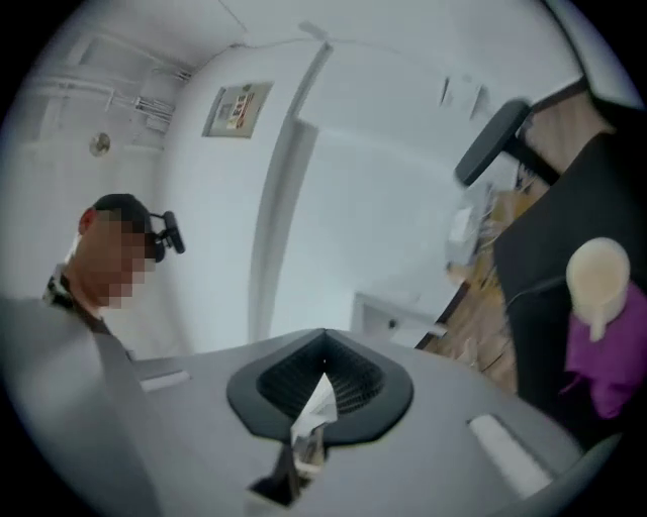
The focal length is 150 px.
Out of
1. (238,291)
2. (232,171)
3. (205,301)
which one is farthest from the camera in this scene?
(205,301)

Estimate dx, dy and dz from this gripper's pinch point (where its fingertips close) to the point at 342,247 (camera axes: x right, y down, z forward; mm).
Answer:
(106, -100, 854)

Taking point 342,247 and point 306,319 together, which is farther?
point 306,319

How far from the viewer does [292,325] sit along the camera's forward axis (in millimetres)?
1273

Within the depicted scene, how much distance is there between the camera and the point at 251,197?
34.03 inches

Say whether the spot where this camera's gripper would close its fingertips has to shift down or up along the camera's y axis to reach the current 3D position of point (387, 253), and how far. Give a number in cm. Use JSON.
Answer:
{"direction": "up", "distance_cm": 6.2}

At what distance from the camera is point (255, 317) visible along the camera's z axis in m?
1.26

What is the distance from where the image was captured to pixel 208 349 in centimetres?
175.9

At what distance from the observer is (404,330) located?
101.1 centimetres

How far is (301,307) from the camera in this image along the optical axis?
3.863 ft

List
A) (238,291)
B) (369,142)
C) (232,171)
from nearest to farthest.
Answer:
(369,142)
(232,171)
(238,291)

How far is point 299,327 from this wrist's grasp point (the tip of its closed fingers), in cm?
131.4

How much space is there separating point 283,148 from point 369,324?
51.57 inches

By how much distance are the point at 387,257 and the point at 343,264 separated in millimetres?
285

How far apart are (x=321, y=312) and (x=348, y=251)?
53.2 centimetres

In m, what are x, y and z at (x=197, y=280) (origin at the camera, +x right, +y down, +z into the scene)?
(-1.320, 0.255, 1.277)

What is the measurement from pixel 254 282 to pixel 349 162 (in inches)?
40.68

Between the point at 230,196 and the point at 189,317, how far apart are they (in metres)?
1.92

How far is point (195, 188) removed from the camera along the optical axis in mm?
976

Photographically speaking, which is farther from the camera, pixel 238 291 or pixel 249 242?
pixel 238 291

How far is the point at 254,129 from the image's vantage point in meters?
0.74

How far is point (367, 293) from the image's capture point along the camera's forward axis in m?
1.00

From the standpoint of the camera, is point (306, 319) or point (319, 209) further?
point (306, 319)

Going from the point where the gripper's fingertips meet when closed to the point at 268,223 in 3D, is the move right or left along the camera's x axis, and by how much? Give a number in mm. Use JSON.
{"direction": "left", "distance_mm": 376}

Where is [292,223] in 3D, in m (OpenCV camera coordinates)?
(-0.227, -0.212, 0.992)

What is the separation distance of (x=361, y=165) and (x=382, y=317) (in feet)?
3.33

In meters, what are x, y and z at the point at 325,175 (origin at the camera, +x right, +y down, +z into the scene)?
(-0.010, -0.487, 0.862)
